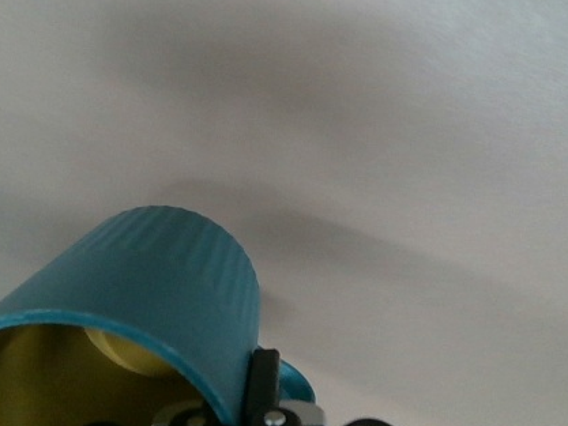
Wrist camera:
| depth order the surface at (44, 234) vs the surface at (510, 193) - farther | The surface at (44, 234). |
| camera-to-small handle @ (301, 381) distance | 22.7 cm. |
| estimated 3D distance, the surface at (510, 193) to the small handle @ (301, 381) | 12.3 cm. |
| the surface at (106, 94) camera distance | 24.9 cm. |
